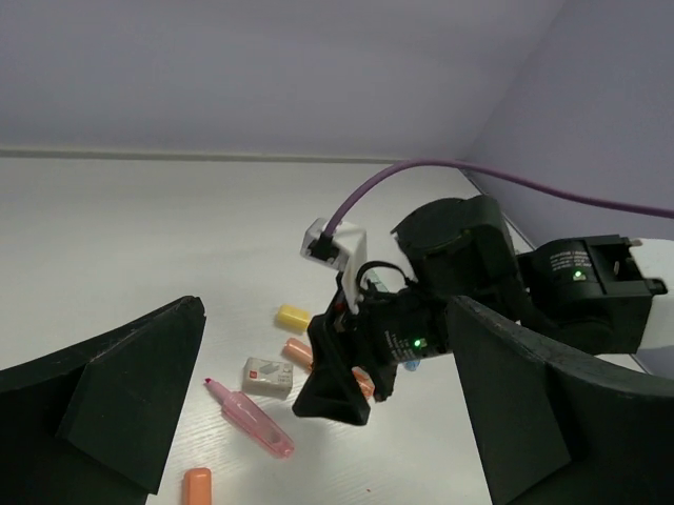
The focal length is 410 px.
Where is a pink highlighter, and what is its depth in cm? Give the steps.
Position in the image: (244, 415)
Opposite edges: (207, 379), (288, 456)
Size in pixels = √((288 - 207)² + (456 - 379)²) = 112 px
Physical size ≈ 11.5 cm
Depth = focal length · physical size / size in pixels = 410 · 11.5 / 112 = 42.1 cm
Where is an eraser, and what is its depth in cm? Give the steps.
Position in the image: (265, 378)
Opposite edges: (243, 374), (292, 381)
Size in pixels = √((292 - 243)² + (381 - 374)²) = 49 px
Physical size ≈ 5.4 cm
Depth = focal length · physical size / size in pixels = 410 · 5.4 / 49 = 45.2 cm
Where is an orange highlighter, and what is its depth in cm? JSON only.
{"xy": [296, 349], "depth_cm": 48.8}
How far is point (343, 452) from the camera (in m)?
0.437
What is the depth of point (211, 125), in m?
0.704
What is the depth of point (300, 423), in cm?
44.3
